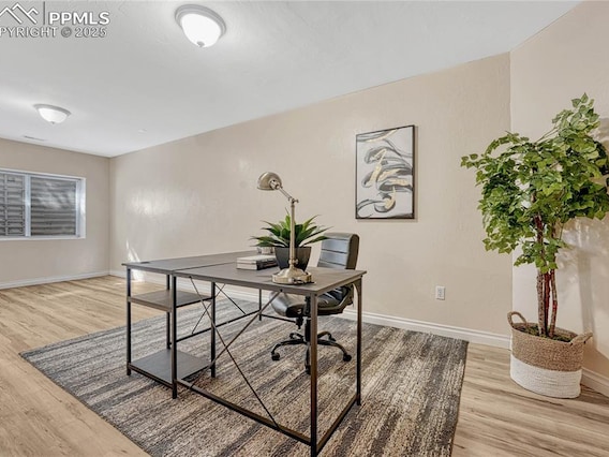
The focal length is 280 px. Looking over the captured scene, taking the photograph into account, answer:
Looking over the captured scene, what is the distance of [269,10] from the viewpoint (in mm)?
1916

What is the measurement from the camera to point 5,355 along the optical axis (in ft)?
7.86

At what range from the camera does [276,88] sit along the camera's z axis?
118 inches

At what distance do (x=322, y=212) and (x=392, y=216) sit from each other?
84 centimetres

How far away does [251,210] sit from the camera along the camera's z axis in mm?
3953

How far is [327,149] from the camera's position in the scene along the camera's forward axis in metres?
3.24

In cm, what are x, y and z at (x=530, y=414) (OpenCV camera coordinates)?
(125, 103, 151)

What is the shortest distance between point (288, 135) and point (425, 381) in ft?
9.65

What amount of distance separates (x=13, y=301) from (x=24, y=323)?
1287 millimetres

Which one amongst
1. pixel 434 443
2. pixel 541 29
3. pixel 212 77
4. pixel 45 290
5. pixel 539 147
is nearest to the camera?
pixel 434 443

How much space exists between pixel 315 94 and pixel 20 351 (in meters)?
3.57

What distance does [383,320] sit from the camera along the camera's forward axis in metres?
2.89

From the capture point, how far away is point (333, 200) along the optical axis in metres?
3.20

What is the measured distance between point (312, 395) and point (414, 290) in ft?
5.94

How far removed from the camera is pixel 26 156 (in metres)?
5.06

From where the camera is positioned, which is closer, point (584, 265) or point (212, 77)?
point (584, 265)

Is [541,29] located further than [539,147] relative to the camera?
Yes

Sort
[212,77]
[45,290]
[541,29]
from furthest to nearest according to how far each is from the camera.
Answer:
[45,290]
[212,77]
[541,29]

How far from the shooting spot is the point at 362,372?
6.59 feet

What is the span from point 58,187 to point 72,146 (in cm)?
87

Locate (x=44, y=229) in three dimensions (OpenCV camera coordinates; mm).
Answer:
(-4692, 10, 5400)

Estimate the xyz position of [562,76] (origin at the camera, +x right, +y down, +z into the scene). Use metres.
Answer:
(1.79, -1.05, 1.88)

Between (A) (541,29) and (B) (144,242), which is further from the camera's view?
(B) (144,242)
